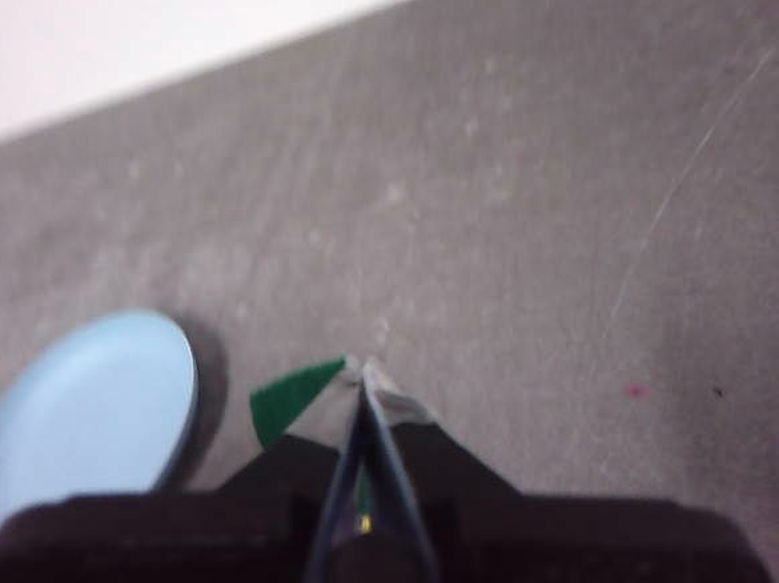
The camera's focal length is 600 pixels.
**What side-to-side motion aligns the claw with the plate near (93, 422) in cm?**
It's 20.6 cm to the left.

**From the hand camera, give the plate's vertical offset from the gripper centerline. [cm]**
Roughly 21.0 cm down.

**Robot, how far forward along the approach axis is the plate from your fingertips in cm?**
It's 27.2 cm.

